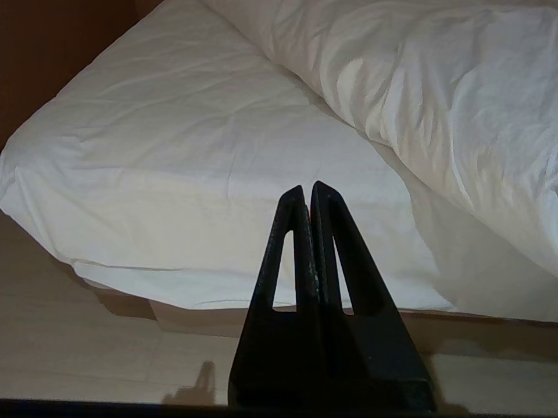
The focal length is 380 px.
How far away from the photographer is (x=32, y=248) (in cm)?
112.5

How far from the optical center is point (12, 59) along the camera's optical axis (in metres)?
1.458

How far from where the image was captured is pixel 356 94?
0.550m

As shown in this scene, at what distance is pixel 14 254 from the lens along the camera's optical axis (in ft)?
3.640

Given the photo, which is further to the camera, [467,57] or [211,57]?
[211,57]

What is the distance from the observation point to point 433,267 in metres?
0.576

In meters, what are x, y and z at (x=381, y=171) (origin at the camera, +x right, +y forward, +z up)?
(0.144, 0.536, 0.053)

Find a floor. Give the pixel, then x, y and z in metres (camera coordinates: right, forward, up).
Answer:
[31, 337], at (-0.623, 0.937, -0.323)

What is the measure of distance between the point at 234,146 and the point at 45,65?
4.976ft

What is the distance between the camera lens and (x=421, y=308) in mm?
652

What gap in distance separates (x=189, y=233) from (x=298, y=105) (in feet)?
0.911

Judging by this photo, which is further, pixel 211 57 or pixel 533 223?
pixel 211 57

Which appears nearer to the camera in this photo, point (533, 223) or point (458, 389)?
point (533, 223)

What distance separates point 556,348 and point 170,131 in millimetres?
878

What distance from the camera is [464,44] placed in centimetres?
50.2

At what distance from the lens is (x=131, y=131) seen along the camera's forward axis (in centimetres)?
59.6

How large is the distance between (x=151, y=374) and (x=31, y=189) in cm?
50.1

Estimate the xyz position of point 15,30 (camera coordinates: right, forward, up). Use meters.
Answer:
(-1.019, 1.458, 0.693)
